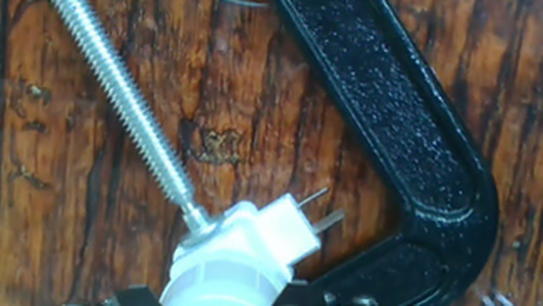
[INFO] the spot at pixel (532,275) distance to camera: 36 cm
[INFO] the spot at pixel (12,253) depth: 38 cm
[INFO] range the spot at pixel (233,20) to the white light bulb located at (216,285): 16 cm
